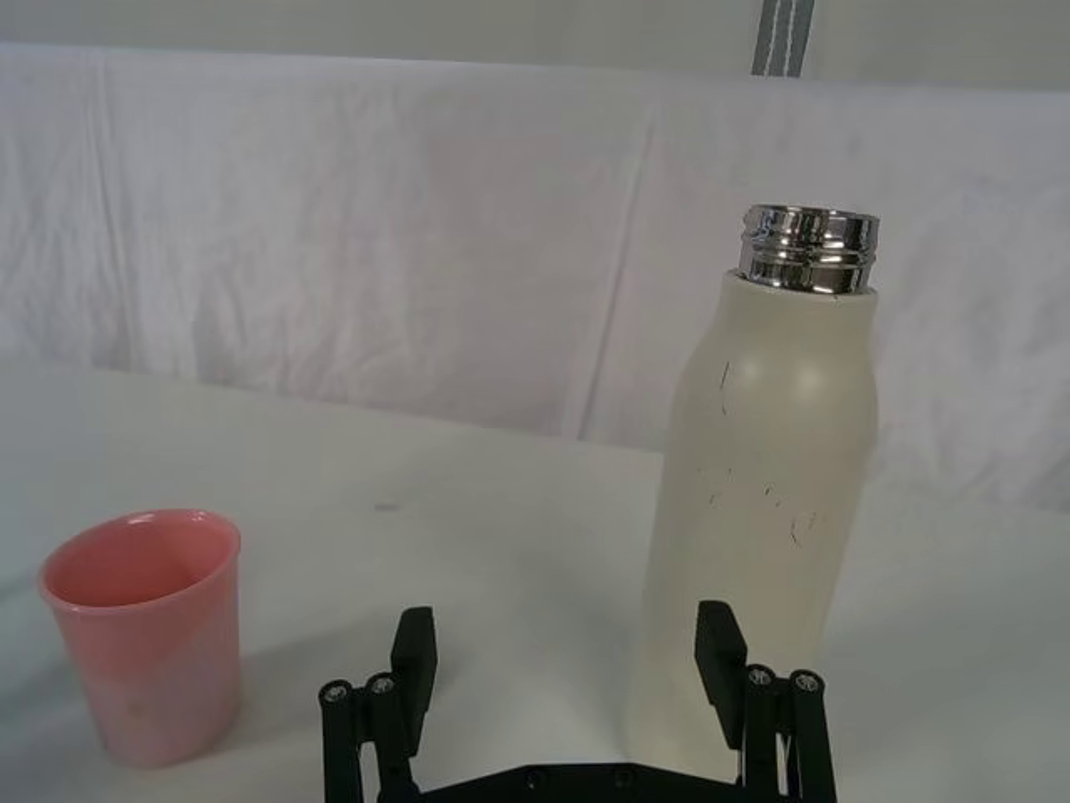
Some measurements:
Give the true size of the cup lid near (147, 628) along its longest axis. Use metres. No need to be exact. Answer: 0.10
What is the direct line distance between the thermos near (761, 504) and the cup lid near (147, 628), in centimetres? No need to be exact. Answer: 21
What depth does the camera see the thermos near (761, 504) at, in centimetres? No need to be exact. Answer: 20
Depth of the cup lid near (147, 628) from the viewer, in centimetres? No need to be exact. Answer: 23
